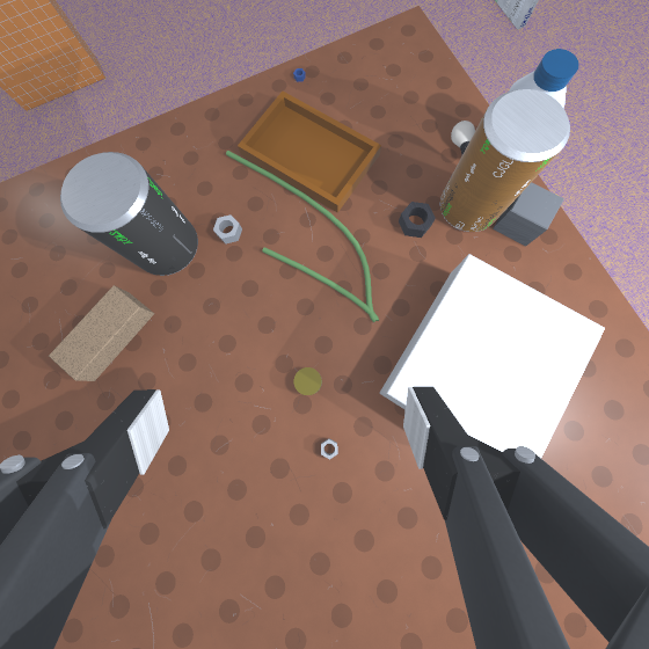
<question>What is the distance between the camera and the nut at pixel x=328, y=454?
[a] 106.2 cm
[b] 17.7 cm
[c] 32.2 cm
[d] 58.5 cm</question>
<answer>[c] 32.2 cm</answer>
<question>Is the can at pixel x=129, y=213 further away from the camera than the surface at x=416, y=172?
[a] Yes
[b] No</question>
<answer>[b] No</answer>
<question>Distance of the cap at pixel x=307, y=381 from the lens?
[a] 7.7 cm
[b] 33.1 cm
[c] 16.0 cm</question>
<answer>[b] 33.1 cm</answer>
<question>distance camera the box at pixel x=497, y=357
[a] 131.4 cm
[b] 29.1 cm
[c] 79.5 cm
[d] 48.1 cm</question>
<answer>[b] 29.1 cm</answer>
